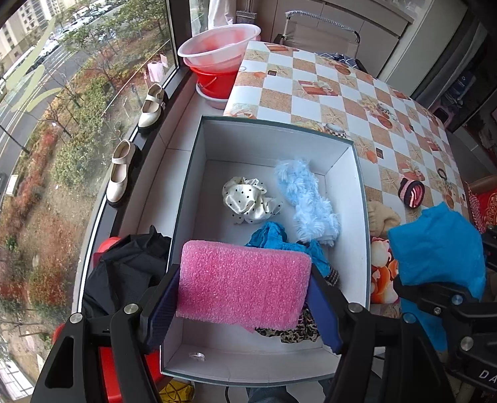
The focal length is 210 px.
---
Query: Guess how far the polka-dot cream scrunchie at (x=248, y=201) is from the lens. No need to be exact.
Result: 9 in.
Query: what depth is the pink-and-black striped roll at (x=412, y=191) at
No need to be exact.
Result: 12 in.
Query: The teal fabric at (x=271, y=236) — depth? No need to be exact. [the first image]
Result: 9 in.
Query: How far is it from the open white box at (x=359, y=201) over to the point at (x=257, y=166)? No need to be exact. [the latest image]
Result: 7 in.
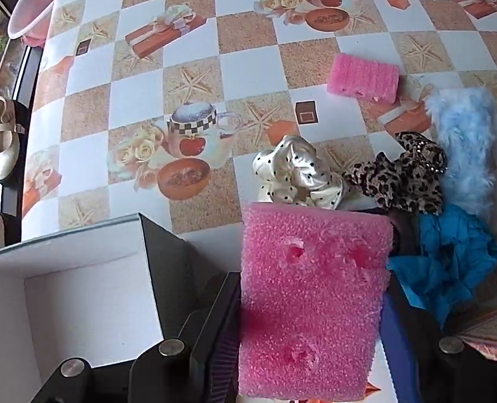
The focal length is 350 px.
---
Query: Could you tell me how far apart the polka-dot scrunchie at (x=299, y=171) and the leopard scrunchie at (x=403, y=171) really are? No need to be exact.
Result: 3 in.
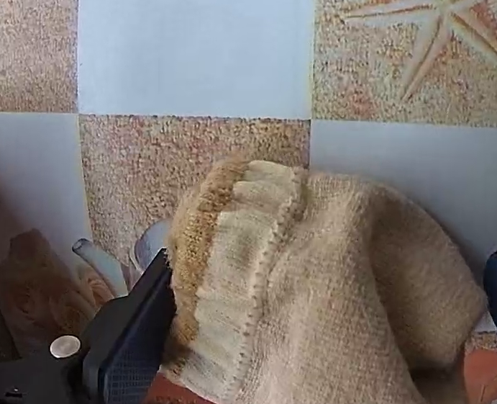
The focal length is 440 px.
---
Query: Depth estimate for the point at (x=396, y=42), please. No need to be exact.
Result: 4 in.
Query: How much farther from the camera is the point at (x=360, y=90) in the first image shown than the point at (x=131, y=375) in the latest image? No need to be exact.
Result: 15 in.
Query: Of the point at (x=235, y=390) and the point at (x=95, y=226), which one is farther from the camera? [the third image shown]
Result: The point at (x=95, y=226).
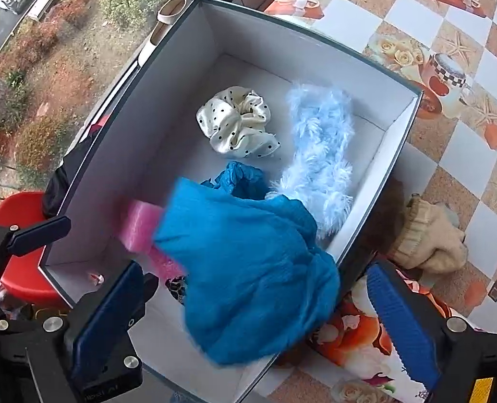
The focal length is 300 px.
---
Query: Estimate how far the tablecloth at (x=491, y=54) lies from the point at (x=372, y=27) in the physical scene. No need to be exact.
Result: 7 in.
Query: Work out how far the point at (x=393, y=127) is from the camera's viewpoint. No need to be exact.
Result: 9 in.
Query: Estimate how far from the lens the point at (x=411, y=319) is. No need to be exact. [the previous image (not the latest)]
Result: 3 in.
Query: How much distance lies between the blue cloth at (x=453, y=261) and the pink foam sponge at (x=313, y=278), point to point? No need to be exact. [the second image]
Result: 7 in.
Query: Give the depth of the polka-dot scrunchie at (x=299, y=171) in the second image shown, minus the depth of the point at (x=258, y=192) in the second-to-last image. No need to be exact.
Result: 7 in.
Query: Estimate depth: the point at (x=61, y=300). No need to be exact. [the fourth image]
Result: 16 in.
